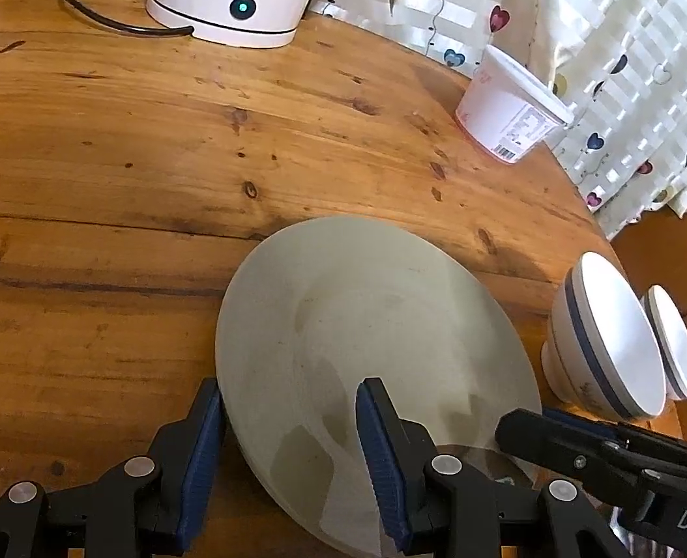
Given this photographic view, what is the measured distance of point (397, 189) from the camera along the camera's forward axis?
26.0 centimetres

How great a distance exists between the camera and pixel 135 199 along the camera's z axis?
16.1cm

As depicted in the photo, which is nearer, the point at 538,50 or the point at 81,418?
the point at 81,418

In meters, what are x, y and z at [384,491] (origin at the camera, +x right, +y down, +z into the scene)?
(0.011, 0.048, 0.081)

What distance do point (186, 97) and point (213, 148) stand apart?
0.05 metres

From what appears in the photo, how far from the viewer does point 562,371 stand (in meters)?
0.20

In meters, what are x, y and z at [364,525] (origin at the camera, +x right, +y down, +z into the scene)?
(0.009, 0.075, 0.105)

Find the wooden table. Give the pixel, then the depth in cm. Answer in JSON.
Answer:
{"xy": [30, 216], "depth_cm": 13.0}

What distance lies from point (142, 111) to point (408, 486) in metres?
0.22

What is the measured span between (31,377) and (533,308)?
0.29 metres

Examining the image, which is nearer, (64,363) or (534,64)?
(64,363)

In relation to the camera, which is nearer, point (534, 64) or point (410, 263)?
point (410, 263)

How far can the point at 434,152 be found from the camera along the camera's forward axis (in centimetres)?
32.1

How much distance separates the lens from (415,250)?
197mm

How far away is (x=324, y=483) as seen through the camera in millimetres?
111

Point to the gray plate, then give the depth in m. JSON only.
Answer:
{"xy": [376, 346], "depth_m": 0.162}

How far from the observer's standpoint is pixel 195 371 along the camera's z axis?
135mm

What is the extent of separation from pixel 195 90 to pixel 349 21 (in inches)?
12.88

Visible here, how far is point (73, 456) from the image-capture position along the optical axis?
9.8 cm
